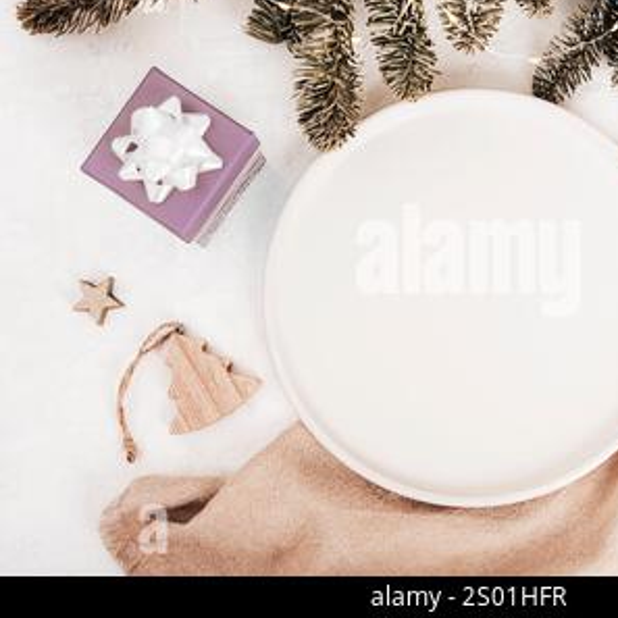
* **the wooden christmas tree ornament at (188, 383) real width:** 54 millimeters
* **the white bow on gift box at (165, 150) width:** 49 millimeters
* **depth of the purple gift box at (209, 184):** 680 millimeters
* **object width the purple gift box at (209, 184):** 59 millimeters
